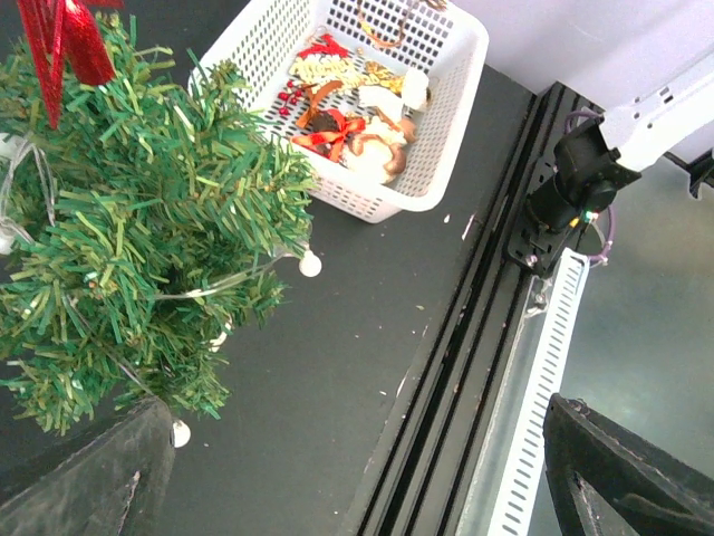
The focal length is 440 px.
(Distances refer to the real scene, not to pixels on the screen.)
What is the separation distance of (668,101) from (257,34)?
1.416 ft

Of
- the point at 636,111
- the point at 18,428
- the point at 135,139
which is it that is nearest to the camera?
the point at 135,139

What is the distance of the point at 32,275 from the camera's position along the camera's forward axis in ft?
0.556

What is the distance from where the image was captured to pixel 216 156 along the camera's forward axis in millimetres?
193

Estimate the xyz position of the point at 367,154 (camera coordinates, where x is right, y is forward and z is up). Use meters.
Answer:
(0.011, 0.536, 0.142)

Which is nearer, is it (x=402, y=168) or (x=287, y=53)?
(x=402, y=168)

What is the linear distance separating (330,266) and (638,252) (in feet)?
1.541

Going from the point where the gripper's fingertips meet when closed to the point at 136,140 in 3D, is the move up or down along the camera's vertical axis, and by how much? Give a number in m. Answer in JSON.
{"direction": "up", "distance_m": 0.084}

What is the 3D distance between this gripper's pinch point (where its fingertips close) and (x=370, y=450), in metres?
0.345

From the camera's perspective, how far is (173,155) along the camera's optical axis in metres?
0.173

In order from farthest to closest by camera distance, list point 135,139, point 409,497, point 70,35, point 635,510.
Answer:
point 409,497 → point 135,139 → point 70,35 → point 635,510

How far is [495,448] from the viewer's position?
447mm

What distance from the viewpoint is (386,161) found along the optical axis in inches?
21.19

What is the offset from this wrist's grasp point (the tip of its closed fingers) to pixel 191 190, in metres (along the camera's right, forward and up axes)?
(-0.073, 0.092, 0.068)

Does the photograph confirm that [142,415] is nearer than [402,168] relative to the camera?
Yes

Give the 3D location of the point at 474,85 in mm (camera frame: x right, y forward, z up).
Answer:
(140, 525, 223)

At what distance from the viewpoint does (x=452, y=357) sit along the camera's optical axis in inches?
18.89

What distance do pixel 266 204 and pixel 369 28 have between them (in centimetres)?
53.1

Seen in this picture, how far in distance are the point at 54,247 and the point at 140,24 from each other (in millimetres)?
506

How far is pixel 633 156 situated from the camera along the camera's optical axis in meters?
0.451

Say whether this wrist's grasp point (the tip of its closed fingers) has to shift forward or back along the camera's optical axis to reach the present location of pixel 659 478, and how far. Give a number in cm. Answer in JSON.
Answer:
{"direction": "back", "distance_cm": 3.5}

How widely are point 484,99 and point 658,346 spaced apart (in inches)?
17.02

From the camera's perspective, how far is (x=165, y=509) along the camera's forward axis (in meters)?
0.345

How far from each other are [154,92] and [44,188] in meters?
0.076

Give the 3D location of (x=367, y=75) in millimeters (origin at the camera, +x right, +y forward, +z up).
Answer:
(12, 613, 275)

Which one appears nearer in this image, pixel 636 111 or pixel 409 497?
pixel 409 497

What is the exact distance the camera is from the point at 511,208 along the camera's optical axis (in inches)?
23.37
